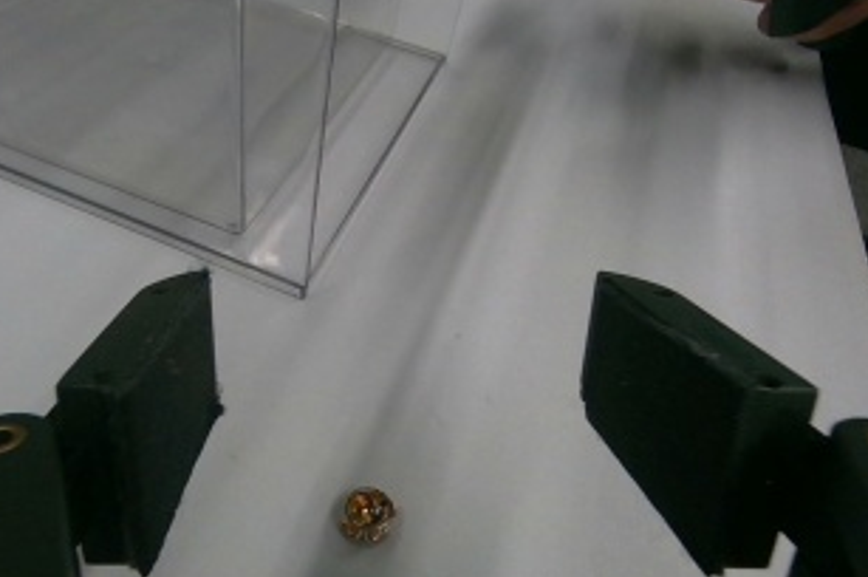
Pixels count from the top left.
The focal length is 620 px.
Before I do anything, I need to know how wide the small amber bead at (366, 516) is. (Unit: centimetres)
1.2cm

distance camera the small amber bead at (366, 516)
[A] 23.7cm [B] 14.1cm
[B]

